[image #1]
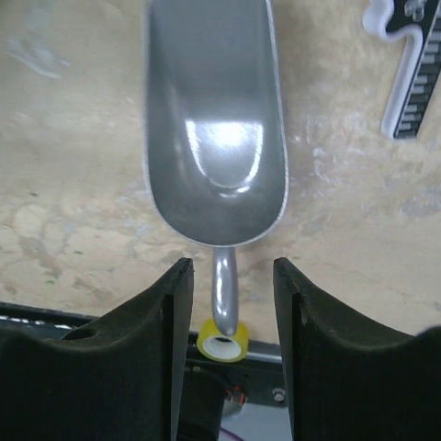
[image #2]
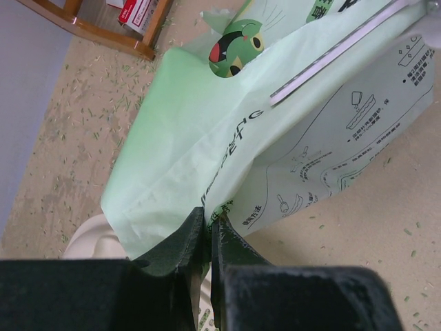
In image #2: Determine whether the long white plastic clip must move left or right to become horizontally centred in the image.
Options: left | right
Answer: left
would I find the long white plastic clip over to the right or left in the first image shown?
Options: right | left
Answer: right
